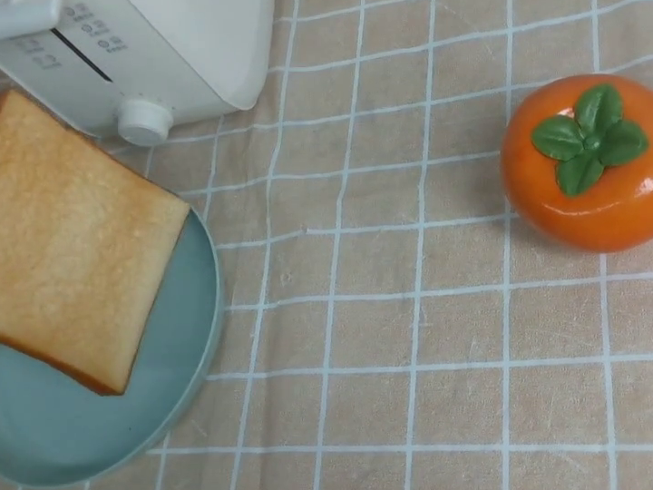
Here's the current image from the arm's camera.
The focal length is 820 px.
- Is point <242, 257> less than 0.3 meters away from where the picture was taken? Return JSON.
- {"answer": false}
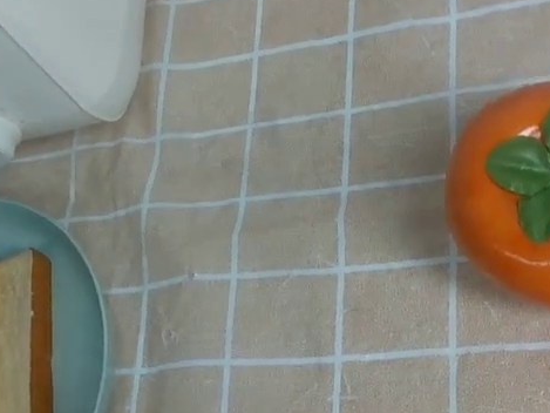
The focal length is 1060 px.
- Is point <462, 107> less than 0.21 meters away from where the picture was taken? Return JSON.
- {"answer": false}
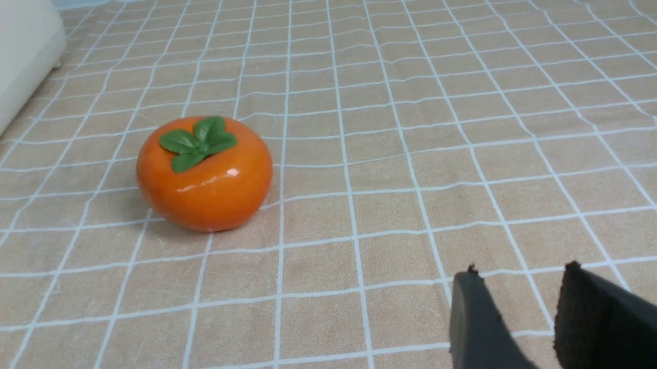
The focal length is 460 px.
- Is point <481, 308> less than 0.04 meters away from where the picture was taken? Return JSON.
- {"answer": false}
